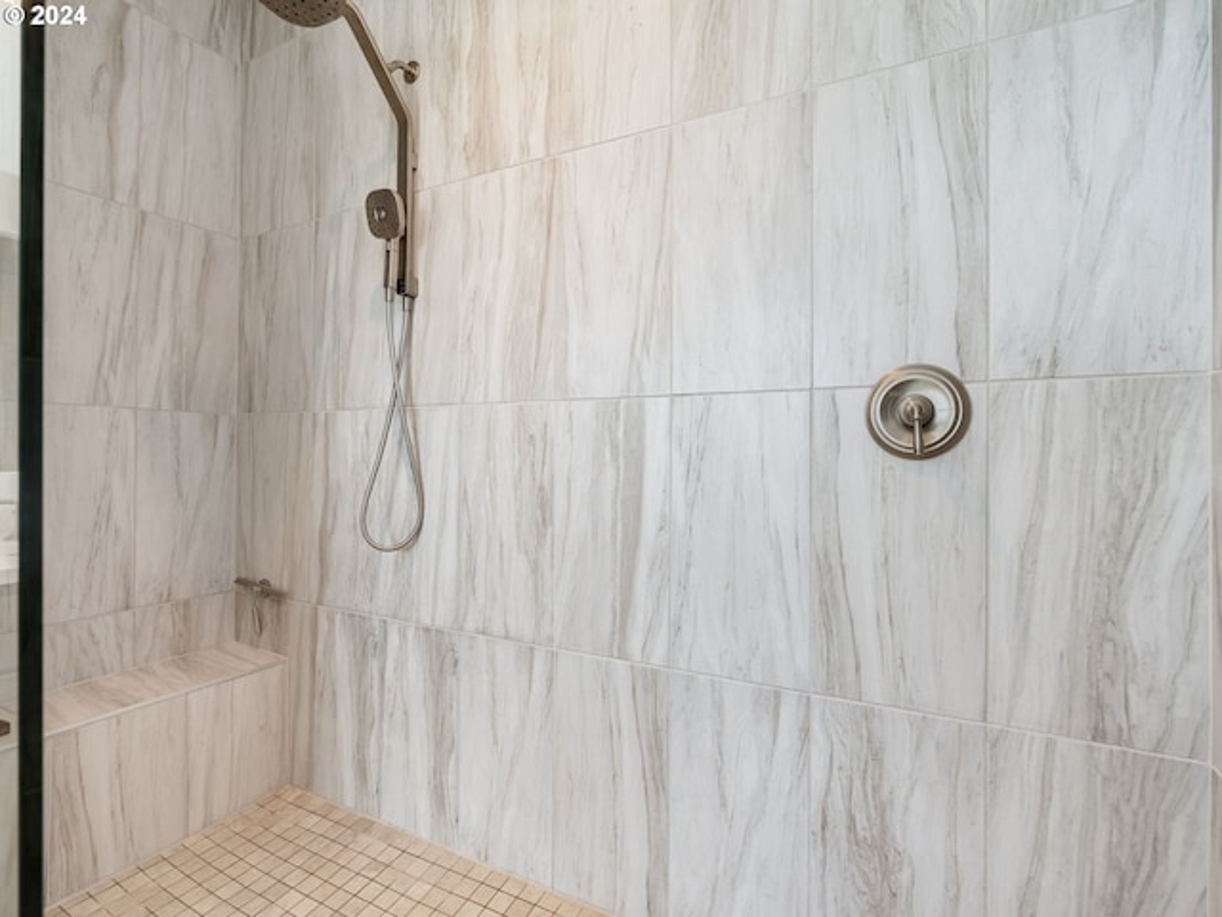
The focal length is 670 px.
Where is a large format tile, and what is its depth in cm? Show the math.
Pixel: (1100, 560)
Edge pixels: (1096, 381), (1108, 740)
Size in pixels = √((1108 − 1096)² + (740 − 381)²) = 359 px
Actual size ≈ 61.9 cm
Distance = focal length × actual size / size in pixels = 670 × 61.9 / 359 = 115.5 cm
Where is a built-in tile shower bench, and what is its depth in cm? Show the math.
Pixel: (157, 757)
Edge pixels: (46, 837), (283, 665)
Size in pixels = √((283 − 46)² + (837 − 665)²) = 293 px
Actual size ≈ 76.5 cm
Distance = focal length × actual size / size in pixels = 670 × 76.5 / 293 = 174.9 cm
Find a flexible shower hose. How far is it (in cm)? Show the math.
Pixel: (405, 425)
Edge pixels: (390, 551), (405, 297)
Size in pixels = √((405 − 390)² + (551 − 297)²) = 254 px
Actual size ≈ 69.1 cm
Distance = focal length × actual size / size in pixels = 670 × 69.1 / 254 = 182.3 cm
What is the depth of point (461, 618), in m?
1.739
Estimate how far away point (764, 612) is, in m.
1.386
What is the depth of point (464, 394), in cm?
173.2
